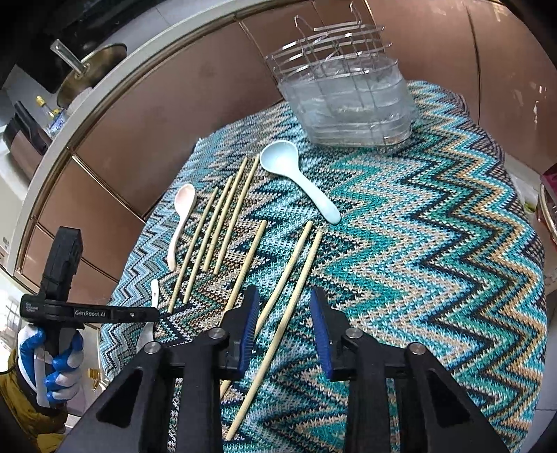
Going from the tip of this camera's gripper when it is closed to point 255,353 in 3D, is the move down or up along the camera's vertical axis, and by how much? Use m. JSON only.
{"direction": "down", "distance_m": 0.053}

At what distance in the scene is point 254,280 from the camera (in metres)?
0.189

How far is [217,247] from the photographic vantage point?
23.8 centimetres

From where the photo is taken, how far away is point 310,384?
0.390 feet

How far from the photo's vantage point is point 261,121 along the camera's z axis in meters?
0.391

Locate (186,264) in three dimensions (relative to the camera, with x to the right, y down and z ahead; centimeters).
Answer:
(-12.0, 3.3, 24.3)

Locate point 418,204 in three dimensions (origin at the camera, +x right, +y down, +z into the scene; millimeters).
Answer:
(115, -28, 156)

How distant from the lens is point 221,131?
475 millimetres

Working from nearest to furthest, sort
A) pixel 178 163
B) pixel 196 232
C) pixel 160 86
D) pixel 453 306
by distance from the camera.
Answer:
pixel 453 306 < pixel 196 232 < pixel 160 86 < pixel 178 163

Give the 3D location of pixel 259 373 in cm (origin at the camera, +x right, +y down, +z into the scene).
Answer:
(-1.8, 9.9, 13.4)

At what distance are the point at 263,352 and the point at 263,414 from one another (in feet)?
0.166

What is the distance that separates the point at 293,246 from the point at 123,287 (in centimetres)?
33.4

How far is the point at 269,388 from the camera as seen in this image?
127 mm

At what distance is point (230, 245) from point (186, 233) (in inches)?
3.97

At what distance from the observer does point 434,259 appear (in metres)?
0.127

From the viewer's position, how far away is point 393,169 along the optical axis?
186 millimetres

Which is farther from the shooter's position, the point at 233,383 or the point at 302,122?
the point at 302,122

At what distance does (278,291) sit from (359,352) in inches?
4.37

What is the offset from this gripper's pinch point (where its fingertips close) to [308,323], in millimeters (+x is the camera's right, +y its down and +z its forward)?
(16, 25, 16)

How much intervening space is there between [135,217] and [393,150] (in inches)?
25.21

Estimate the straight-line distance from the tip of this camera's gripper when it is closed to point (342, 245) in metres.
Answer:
0.068

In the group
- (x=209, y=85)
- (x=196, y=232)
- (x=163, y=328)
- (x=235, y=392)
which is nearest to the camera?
(x=235, y=392)

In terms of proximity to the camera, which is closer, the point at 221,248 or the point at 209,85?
the point at 221,248

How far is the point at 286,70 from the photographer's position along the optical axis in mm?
178

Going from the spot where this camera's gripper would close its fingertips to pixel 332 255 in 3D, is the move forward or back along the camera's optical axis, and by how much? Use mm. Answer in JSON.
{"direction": "forward", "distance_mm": 39}

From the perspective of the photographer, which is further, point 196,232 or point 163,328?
point 196,232

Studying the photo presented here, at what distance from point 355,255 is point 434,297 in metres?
0.070
